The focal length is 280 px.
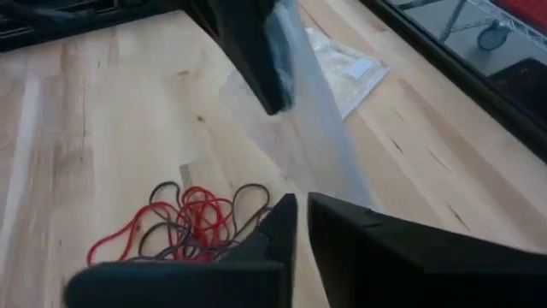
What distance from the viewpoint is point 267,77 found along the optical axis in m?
0.10

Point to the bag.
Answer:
[316,145]

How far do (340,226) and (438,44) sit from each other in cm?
40.7

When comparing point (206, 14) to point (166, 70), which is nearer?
point (206, 14)

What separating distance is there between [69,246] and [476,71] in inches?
19.32

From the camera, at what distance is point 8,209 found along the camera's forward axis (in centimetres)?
28.1

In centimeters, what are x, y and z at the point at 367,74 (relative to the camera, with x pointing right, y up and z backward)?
(12.4, 11.0, -37.2)

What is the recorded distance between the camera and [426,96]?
1.136 feet

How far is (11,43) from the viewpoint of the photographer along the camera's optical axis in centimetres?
43.3

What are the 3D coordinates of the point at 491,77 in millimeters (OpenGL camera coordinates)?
(454, 164, -572)

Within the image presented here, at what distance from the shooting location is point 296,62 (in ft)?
0.33

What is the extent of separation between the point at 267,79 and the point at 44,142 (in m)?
0.36

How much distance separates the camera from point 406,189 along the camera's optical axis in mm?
276

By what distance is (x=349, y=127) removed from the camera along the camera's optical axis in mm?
324

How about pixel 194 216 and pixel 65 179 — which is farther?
pixel 65 179

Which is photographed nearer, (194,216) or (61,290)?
(61,290)

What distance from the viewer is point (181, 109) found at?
34.9cm

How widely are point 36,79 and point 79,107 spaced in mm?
104
